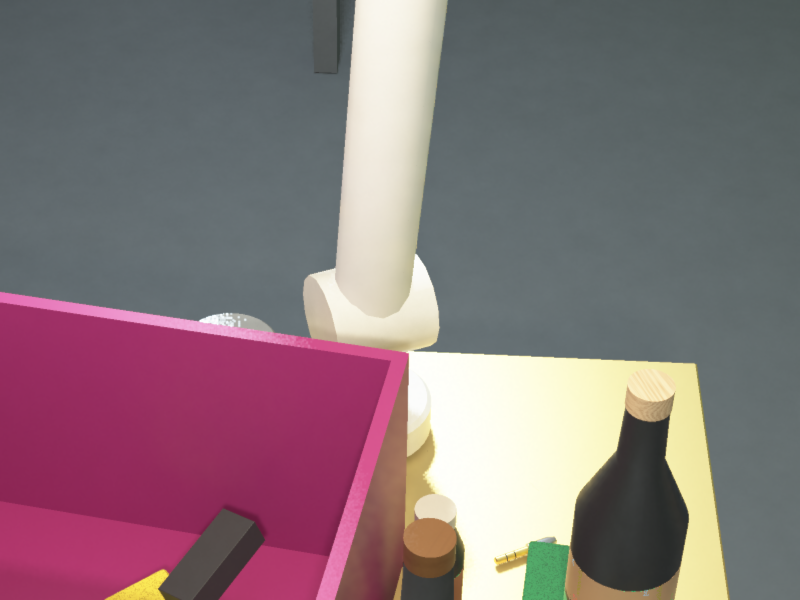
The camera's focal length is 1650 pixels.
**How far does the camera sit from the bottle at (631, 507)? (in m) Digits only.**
1.06

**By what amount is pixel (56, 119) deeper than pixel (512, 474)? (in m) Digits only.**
1.63

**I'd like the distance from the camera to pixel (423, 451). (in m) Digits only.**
1.40

